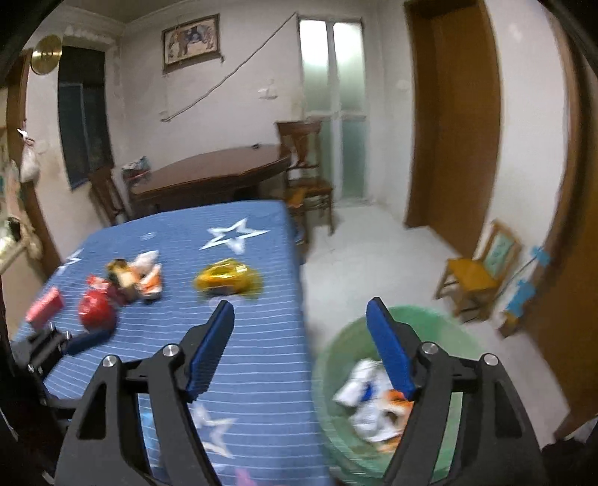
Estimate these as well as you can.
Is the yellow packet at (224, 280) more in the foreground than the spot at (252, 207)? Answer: yes
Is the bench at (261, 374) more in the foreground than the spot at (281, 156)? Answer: yes
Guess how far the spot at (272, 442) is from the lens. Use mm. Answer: around 161 millimetres
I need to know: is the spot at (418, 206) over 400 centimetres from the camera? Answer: no
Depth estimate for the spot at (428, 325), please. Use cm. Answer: around 28.6 centimetres
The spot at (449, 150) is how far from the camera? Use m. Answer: around 1.335 metres
